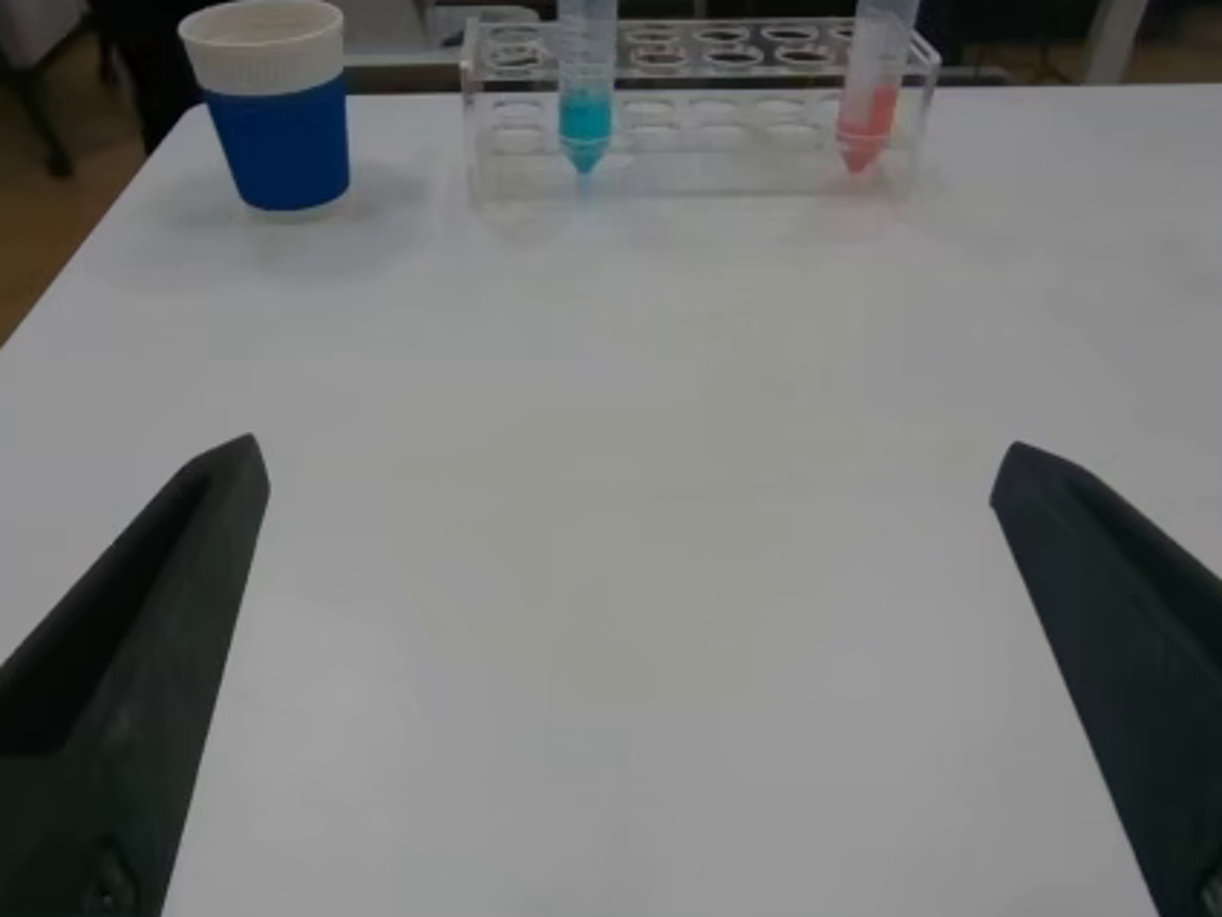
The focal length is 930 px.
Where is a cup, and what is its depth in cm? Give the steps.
Position in the image: (263, 44)
Edge pixels: (213, 112), (345, 105)
Apparent span = √((345 - 213)² + (112 - 105)²) = 132 px
Real span ≈ 6.2 cm
Distance from the camera = focal length · real span / apparent span = 930 · 6.2 / 132 = 43.7 cm
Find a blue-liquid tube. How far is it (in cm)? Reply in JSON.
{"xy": [589, 82], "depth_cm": 46.1}
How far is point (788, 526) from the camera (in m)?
0.32
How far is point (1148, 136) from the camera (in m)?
0.56
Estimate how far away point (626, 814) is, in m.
0.24
